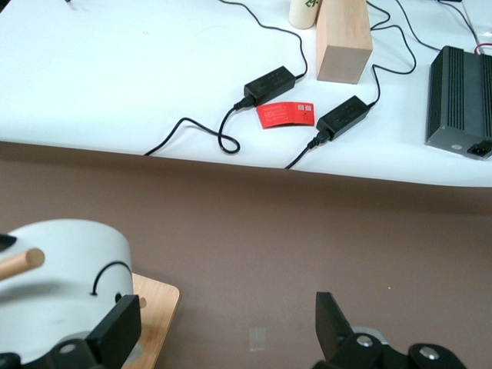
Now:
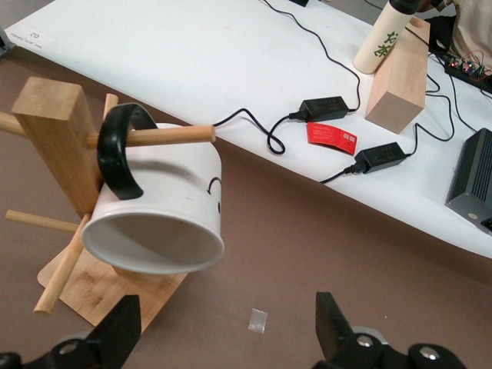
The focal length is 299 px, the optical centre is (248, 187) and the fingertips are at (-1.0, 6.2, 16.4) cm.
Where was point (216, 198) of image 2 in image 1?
[111, 291]
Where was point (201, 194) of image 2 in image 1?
[80, 304]
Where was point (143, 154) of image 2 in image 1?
[1, 284]
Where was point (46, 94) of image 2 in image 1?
out of view
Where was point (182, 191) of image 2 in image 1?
[49, 315]
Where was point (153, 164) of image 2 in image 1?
[12, 293]
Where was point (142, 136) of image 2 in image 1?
out of view
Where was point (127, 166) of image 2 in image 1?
out of view
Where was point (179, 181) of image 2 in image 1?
[45, 301]
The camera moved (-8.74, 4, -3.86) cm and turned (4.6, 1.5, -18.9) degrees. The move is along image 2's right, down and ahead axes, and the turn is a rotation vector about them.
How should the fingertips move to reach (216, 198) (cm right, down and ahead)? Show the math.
Match in image 1: (111, 291)
Lens distortion: small
Corrected for the turn = (111, 291) rotated by (-4.6, -1.5, 18.9) degrees = (66, 266)
Disparity in x = 66 - 216 = -150 px
Pixels from centre = 66 - 248 = -182 px
Depth = (focal length × move right - pixels from centre × move ahead) / disparity = (299 × (-8.74) - (-182) × (-3.86)) / (-150) = (-2613.26 - 702.52) / (-150) = -3315.78 / (-150) = 22.1 cm
Right of the camera = (x - centre x) × depth / focal length = (216 - 248) × 22.1 / 299 = -2.4 cm
Down from the camera = (y - centre y) × depth / focal length = (198 - 187) × 22.1 / 299 = 0.8 cm
Offset = (right, down, depth) - fingertips = (-2.4, 0.8, 22.1) - (-1.0, 6.2, 16.4) = (-1.4, -5.4, 5.7) cm
Between the fingers? no
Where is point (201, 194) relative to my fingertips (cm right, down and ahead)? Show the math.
Match in image 1: (80, 304)
Lens distortion: small
Corrected for the turn = (80, 304) rotated by (-4.6, -1.5, 18.9) degrees = (30, 269)
Disparity in x = 30 - 201 = -171 px
Pixels from centre = 30 - 248 = -218 px
Depth = (focal length × move right - pixels from centre × move ahead) / disparity = (299 × (-8.74) - (-218) × (-3.86)) / (-171) = (-2613.26 - 841.48) / (-171) = -3454.74 / (-171) = 20.2 cm
Right of the camera = (x - centre x) × depth / focal length = (201 - 248) × 20.2 / 299 = -3.2 cm
Down from the camera = (y - centre y) × depth / focal length = (194 - 187) × 20.2 / 299 = 0.5 cm
Offset = (right, down, depth) - fingertips = (-3.2, 0.5, 20.2) - (-1.0, 6.2, 16.4) = (-2.2, -5.7, 3.8) cm
Between the fingers? no
